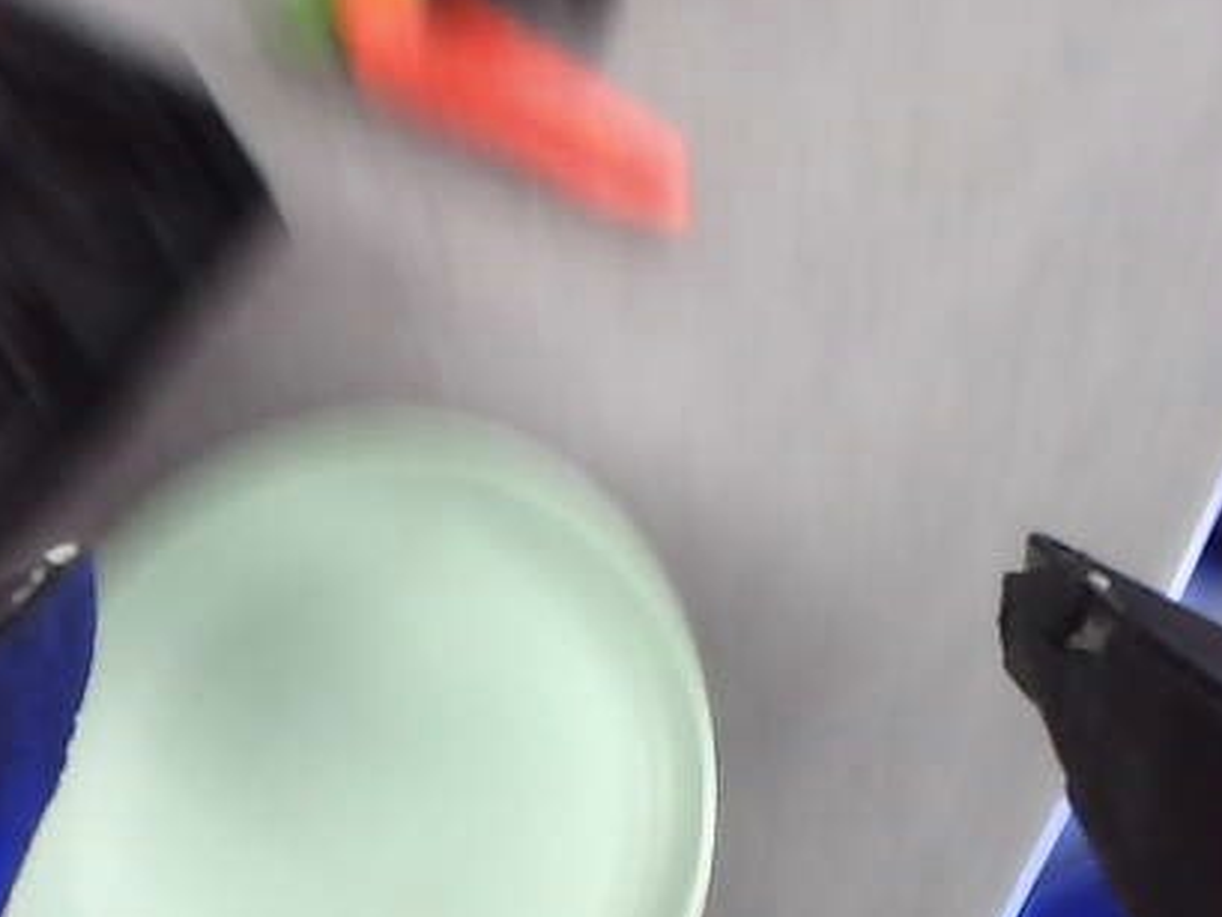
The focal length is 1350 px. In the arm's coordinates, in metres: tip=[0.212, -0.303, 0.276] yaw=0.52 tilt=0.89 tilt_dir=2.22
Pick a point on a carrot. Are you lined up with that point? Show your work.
Carrot: at (512, 112)
Going straight down, the gripper lands at: (726, 908)
Error right in the picture ≈ -0.055 m
Error up in the picture ≈ 0.247 m
Picture right, in the arm's axes = (cos(yaw), sin(yaw)) = (cos(0.52), sin(0.52)) = (0.868, 0.497)
Picture up, in the arm's axes = (-sin(yaw), cos(yaw)) = (-0.497, 0.868)
Move = error right × picture right + error up × picture up = -0.055 × (0.868, 0.497) + 0.247 × (-0.497, 0.868) = (-0.170, 0.187) m
Goal = tip + move = (0.212, -0.303) + (-0.170, 0.187) = (0.042, -0.116) m
Length of the move = √((-0.170)² + 0.187²) = 0.253 m
Lined up (within 0.02 m)? 0.253 ≥ 0.02, so no
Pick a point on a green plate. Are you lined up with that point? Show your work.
Green plate: at (374, 730)
Going straight down, the gripper lands at: (726, 908)
Error right in the picture ≈ -0.098 m
Error up in the picture ≈ 0.048 m
Picture right, in the arm's axes = (cos(yaw), sin(yaw)) = (cos(0.52), sin(0.52)) = (0.868, 0.497)
Picture up, in the arm's axes = (-sin(yaw), cos(yaw)) = (-0.497, 0.868)
Move = error right × picture right + error up × picture up = -0.098 × (0.868, 0.497) + 0.048 × (-0.497, 0.868) = (-0.109, -0.007) m
Goal = tip + move = (0.212, -0.303) + (-0.109, -0.007) = (0.103, -0.310) m
Length of the move = √((-0.109)² + (-0.007)²) = 0.109 m
Lined up (within 0.02 m)? 0.109 ≥ 0.02, so no
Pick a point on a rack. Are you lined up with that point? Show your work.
Rack: at (34, 255)
Going straight down, the gripper lands at: (726, 908)
Error right in the picture ≈ -0.216 m
Error up in the picture ≈ 0.201 m
Picture right, in the arm's axes = (cos(yaw), sin(yaw)) = (cos(0.52), sin(0.52)) = (0.868, 0.497)
Picture up, in the arm's axes = (-sin(yaw), cos(yaw)) = (-0.497, 0.868)
Move = error right × picture right + error up × picture up = -0.216 × (0.868, 0.497) + 0.201 × (-0.497, 0.868) = (-0.287, 0.067) m
Goal = tip + move = (0.212, -0.303) + (-0.287, 0.067) = (-0.075, -0.236) m
Length of the move = √((-0.287)² + 0.067²) = 0.295 m
Lined up (within 0.02 m)? 0.295 ≥ 0.02, so no
